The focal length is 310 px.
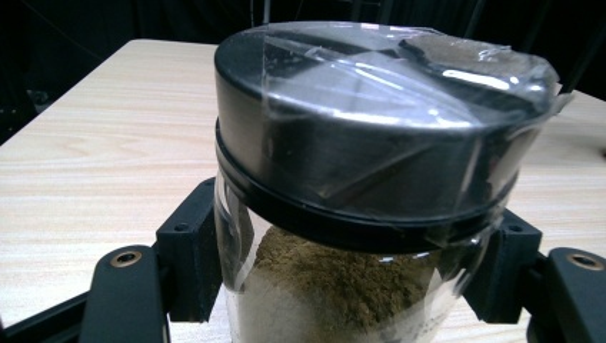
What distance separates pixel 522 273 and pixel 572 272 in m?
0.01

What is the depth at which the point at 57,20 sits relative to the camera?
1.30 metres

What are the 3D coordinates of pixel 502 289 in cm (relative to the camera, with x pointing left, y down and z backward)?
(-4.7, 2.8, -7.3)

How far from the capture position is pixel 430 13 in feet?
7.77

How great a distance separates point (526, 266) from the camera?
2.82 inches

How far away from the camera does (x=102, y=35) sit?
138.7 centimetres

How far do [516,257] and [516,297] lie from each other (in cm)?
1.1

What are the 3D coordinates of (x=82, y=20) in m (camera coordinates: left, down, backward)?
(0.954, -0.655, -1.331)

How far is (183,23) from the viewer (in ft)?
6.78

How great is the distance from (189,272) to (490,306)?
0.07m

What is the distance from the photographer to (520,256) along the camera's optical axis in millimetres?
71

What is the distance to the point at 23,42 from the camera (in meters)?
1.31

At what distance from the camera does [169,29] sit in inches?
81.14

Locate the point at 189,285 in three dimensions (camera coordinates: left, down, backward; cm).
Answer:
(2.7, 2.7, -7.3)

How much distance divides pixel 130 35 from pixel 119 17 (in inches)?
3.13

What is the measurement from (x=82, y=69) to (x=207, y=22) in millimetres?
948

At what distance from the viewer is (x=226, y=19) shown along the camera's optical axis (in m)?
2.13

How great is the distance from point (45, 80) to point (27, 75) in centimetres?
6.1
